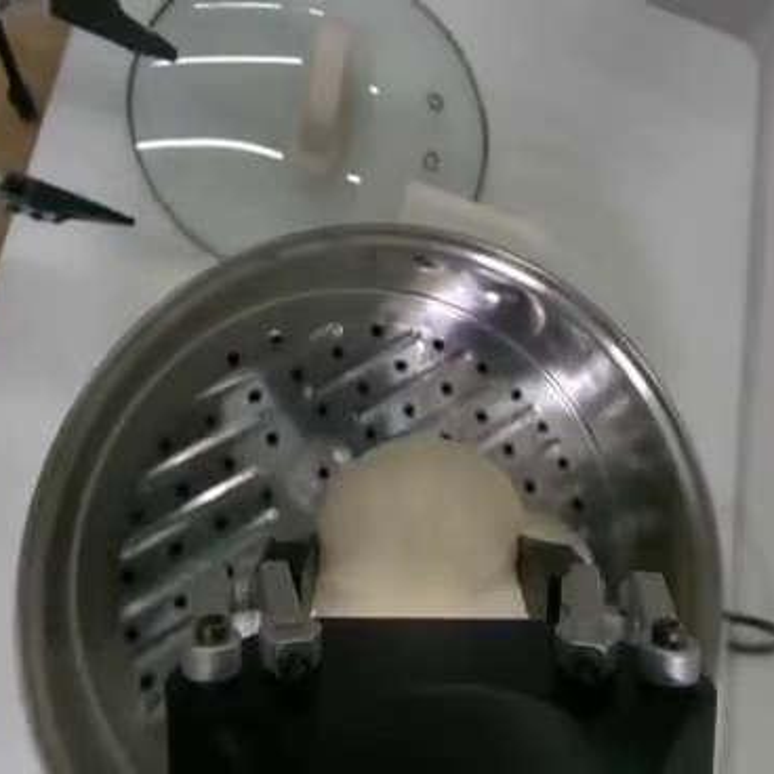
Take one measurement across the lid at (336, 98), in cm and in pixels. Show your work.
Real span ≈ 28.0 cm
Opposite edges: (132, 142), (469, 71)
Span in pixels = √((469 − 132)² + (142 − 71)²) = 344 px
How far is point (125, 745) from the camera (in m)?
0.299
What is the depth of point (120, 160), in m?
0.509
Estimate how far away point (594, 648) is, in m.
0.144
